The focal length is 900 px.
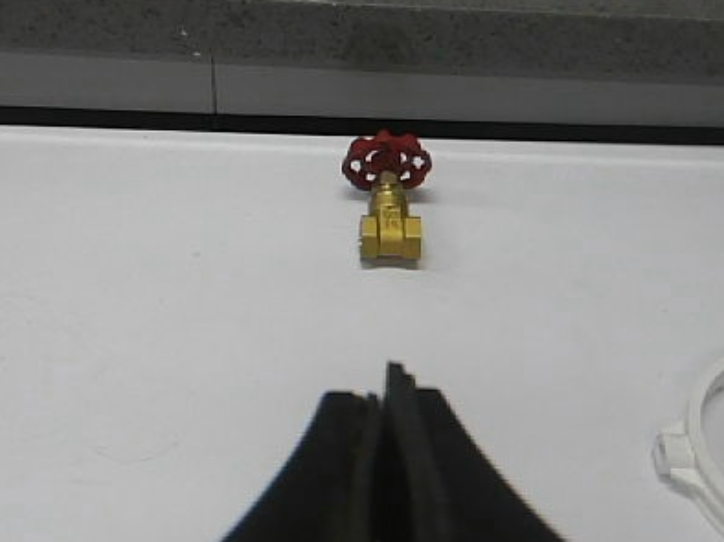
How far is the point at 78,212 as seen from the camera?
1.713 ft

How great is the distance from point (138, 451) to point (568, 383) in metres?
0.206

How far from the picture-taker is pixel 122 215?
1.710 feet

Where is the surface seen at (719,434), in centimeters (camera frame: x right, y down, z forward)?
(16.9, 7.7, 42.7)

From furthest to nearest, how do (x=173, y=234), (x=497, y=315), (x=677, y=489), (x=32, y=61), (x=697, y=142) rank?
(x=697, y=142), (x=32, y=61), (x=173, y=234), (x=497, y=315), (x=677, y=489)

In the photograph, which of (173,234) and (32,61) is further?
(32,61)

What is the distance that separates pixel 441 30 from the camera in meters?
0.531

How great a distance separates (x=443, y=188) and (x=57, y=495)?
0.283 meters

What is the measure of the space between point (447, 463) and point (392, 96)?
49.8 cm

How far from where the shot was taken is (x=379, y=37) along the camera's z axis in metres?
0.535

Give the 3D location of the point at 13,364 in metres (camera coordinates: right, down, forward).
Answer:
(-0.167, 0.045, 0.438)

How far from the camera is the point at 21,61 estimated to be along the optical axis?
55.3cm

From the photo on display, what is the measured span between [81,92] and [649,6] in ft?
1.159

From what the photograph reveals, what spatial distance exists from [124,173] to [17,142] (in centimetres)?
7.6

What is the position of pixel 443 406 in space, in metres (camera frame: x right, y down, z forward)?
(0.010, 0.017, 0.115)

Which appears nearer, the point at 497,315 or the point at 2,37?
the point at 497,315

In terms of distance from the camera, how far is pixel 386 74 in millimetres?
563

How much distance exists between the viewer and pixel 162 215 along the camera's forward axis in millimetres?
523

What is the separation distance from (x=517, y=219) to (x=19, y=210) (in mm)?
289

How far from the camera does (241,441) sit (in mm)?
412

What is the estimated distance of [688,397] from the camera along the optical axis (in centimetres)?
44.5

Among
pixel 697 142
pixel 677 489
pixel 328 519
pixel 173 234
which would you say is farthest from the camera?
pixel 697 142

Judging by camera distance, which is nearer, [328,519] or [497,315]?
[328,519]
